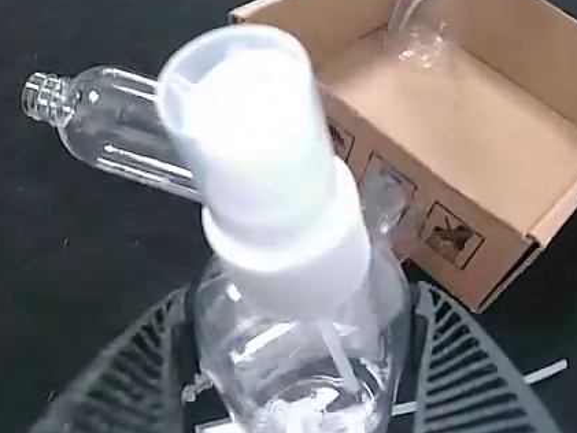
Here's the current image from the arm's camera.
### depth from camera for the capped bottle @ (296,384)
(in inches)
4.5 inches.

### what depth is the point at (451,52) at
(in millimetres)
347 millimetres.

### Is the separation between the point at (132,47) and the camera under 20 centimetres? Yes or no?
No.

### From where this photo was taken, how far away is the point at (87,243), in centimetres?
23.8 centimetres.

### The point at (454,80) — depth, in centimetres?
33.5 centimetres.

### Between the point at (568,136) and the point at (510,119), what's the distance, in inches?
1.3 inches.

